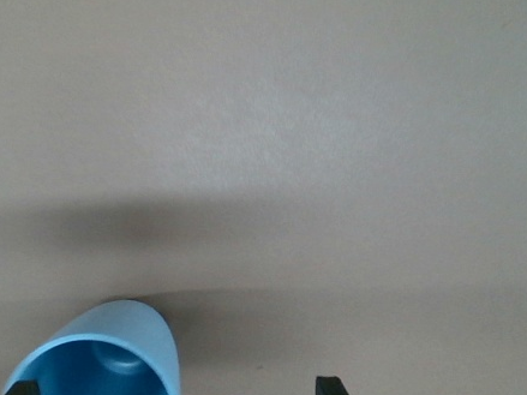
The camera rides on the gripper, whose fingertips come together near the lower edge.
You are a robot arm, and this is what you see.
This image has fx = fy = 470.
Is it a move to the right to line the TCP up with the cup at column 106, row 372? No.
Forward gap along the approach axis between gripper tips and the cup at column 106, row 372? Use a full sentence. Only counting the approach direction, the cup at column 106, row 372 is forward of the fingertip plane by 5.3 inches.
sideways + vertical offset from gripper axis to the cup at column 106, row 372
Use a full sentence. The sideways and vertical offset from the gripper's axis to the cup at column 106, row 372 is 2.2 inches to the left and 2.3 inches down.
